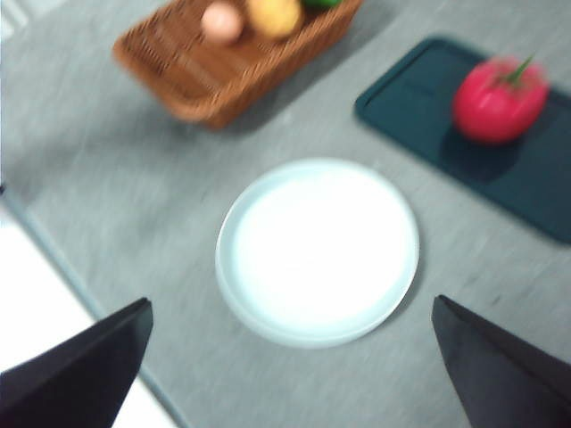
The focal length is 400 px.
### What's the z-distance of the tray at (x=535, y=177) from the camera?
15 inches

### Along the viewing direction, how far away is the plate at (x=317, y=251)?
15 inches

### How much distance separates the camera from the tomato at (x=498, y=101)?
14 inches

